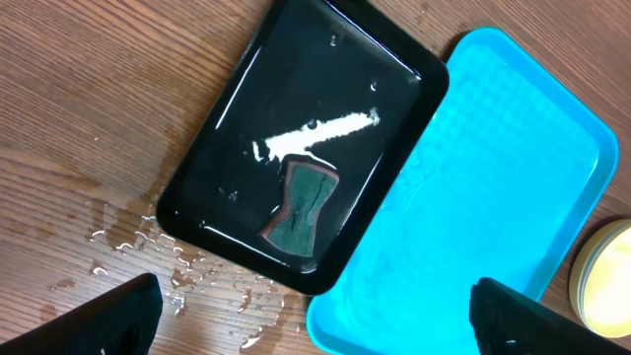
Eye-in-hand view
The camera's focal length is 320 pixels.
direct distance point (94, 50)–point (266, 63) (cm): 14.8
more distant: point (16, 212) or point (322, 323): point (322, 323)
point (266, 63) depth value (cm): 30.7
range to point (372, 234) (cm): 36.6
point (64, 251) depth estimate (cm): 29.1
